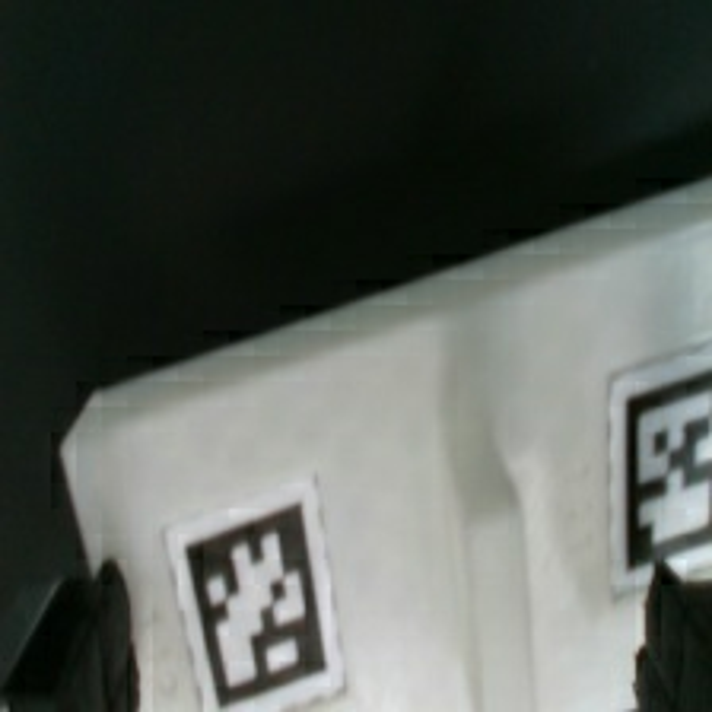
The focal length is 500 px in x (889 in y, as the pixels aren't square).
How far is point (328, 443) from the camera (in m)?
0.083
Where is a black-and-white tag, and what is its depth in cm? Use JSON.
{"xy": [255, 595], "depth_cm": 8.7}
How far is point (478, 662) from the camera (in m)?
0.071
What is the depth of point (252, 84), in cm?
8.4
